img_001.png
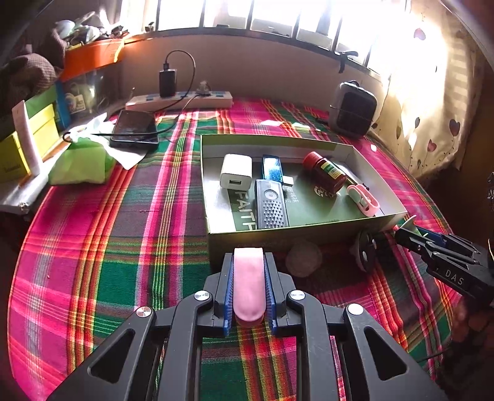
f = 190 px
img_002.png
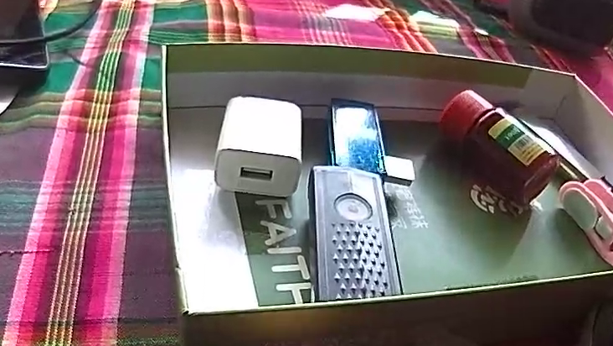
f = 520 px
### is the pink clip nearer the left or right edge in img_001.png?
right

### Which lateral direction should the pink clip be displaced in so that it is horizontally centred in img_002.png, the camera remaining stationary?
left

